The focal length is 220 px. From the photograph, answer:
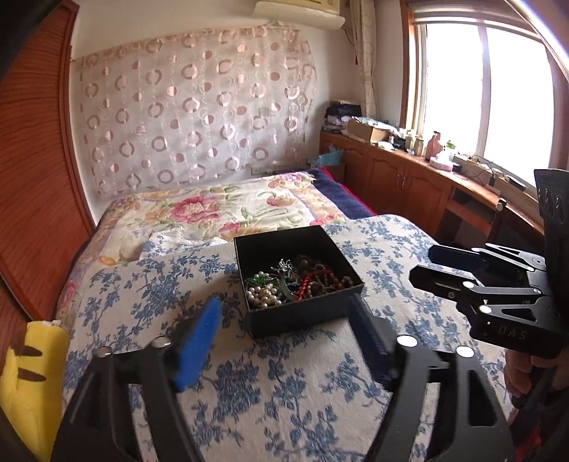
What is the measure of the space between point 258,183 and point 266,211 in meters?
0.353

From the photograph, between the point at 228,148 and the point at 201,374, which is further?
the point at 228,148

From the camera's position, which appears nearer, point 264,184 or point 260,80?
point 264,184

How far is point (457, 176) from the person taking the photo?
1.046 m

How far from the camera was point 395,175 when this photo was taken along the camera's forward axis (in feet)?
4.571

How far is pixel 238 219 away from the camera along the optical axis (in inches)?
39.52

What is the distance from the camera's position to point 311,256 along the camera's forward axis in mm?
327

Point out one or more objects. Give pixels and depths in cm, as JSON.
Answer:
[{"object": "blue-flowered bedspread", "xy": [285, 391], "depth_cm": 18.0}]

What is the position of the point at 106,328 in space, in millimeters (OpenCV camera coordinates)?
(-246, 120, 209)

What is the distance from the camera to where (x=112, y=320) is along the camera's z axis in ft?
0.732

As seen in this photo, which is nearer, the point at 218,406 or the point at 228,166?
the point at 218,406

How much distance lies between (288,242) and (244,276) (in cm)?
7.9

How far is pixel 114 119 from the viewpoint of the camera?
1251mm

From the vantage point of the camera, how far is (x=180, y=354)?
0.064 meters

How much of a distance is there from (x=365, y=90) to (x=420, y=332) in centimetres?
218.4

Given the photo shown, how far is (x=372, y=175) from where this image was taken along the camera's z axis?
1.610 metres

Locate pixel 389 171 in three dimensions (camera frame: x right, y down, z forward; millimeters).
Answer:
(784, -523, 1442)

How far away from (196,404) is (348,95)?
262.3 cm
